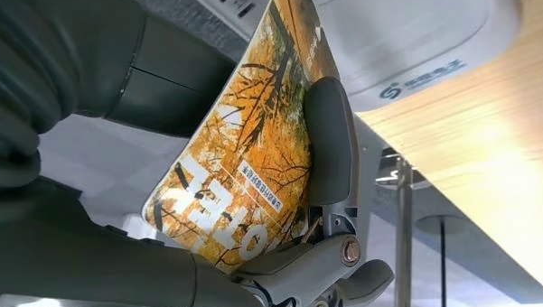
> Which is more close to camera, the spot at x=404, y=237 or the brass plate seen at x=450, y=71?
Brass plate not found
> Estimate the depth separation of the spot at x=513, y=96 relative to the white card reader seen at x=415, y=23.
57 mm
